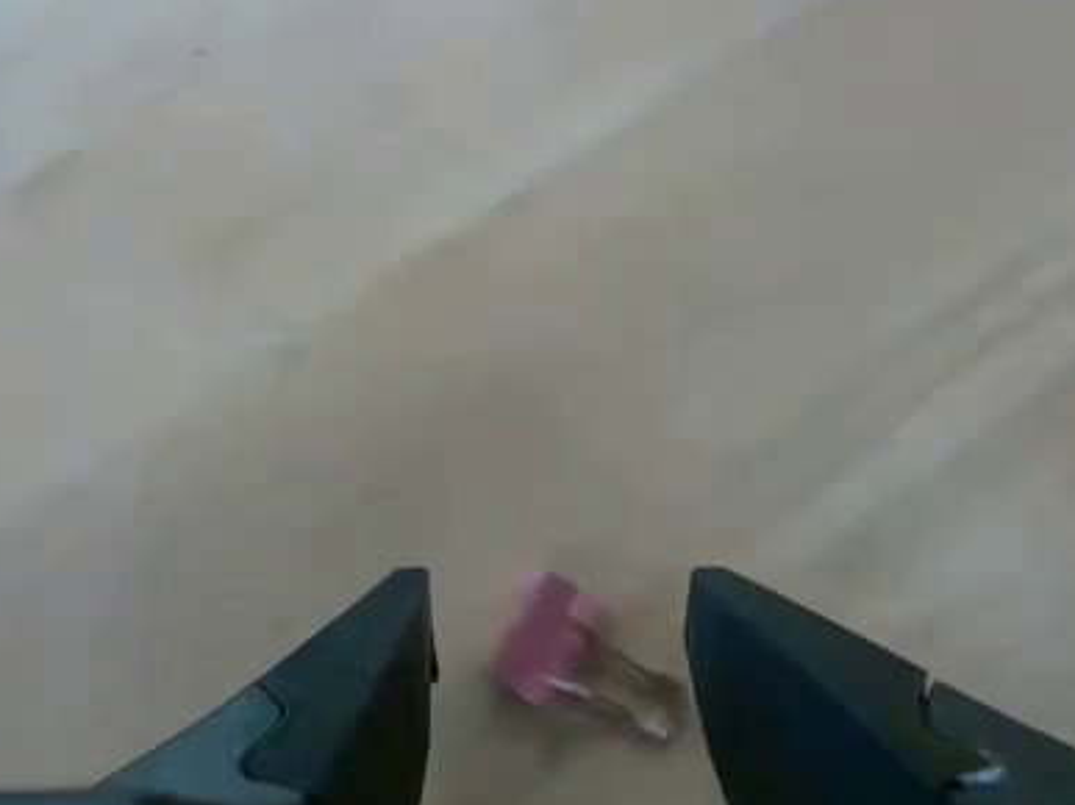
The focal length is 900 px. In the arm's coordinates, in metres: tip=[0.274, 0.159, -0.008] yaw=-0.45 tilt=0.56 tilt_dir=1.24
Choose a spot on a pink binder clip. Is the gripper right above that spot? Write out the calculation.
Pink binder clip: pixel (551, 645)
Spot straight below the gripper: (577, 616)
Error right in the picture ~ -0.003 m
Error up in the picture ~ -0.004 m
Picture right, in the arm's axes = (cos(yaw), sin(yaw)) = (cos(-0.45), sin(-0.45)) = (0.900, -0.435)
Picture up, in the arm's axes = (-sin(yaw), cos(yaw)) = (0.435, 0.900)
Move = error right * picture right + error up * picture up = -0.003 * (0.900, -0.435) + (-0.004) * (0.435, 0.900) = (-0.004, -0.002) m
New position = tip + move = (0.274, 0.159) + (-0.004, -0.002) = (0.270, 0.157) m
Distance to move = sqrt((-0.004)**2 + (-0.002)**2) = 0.004 m
Lined up (within 0.02 m)? 0.004 < 0.02, so yes
